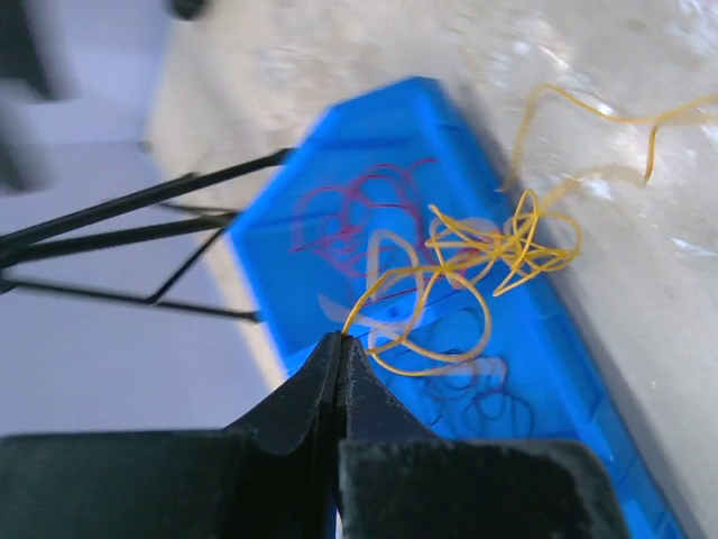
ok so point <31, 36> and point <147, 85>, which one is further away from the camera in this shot point <147, 85>
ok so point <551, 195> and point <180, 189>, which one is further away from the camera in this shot point <180, 189>
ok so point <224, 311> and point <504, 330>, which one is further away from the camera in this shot point <224, 311>
